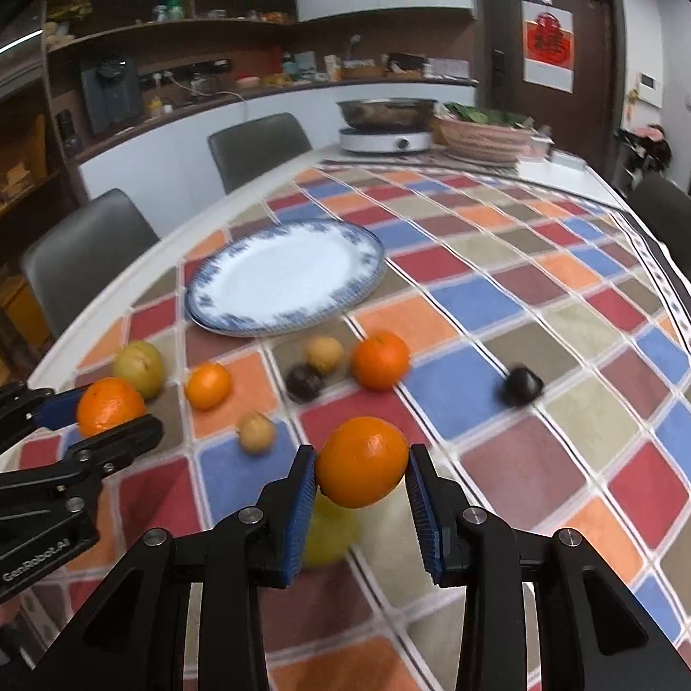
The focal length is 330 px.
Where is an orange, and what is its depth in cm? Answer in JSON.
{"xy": [361, 464], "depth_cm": 10.4}
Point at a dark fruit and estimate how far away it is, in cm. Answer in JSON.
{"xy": [304, 382], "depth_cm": 20.9}
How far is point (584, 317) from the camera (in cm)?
26.3
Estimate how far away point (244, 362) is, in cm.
25.4
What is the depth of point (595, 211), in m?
0.457
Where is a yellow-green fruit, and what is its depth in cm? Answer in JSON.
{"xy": [136, 363], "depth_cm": 20.9}
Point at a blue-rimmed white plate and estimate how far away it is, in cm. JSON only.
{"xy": [287, 277], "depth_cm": 32.7}
